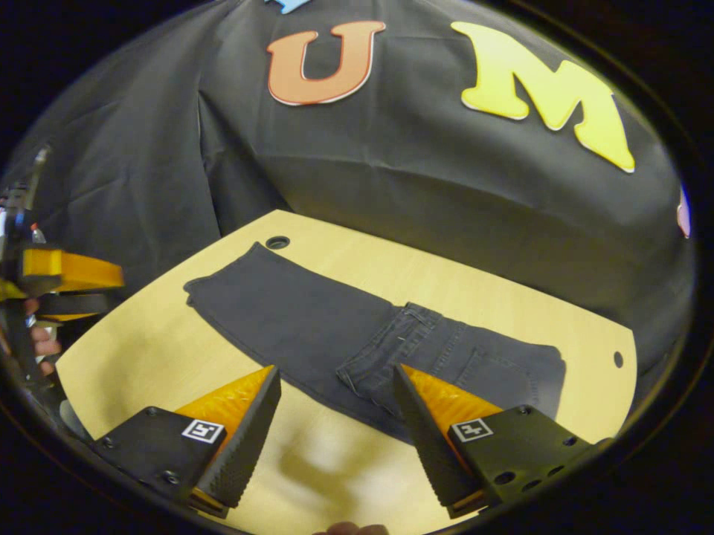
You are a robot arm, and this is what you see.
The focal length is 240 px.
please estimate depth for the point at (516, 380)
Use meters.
approx. 0.216 m

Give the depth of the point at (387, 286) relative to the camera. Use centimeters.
approx. 42.3 cm

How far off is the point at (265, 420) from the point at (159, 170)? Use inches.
approx. 32.0 in

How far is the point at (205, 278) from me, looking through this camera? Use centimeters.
approx. 38.4 cm

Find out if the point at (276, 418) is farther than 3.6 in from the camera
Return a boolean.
true

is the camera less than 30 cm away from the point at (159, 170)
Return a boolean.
false

